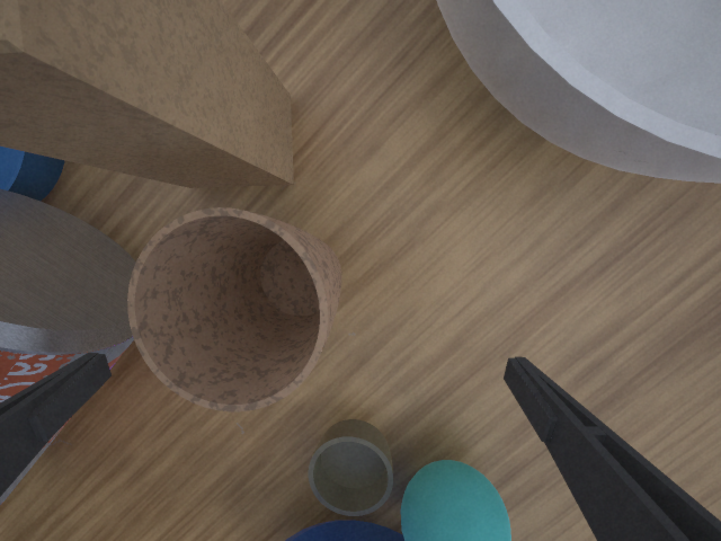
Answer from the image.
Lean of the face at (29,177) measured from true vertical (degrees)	3 deg
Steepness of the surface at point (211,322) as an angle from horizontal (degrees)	85 deg
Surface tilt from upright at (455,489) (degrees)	21 deg
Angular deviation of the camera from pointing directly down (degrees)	8 deg
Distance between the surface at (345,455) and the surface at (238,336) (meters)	0.072 m
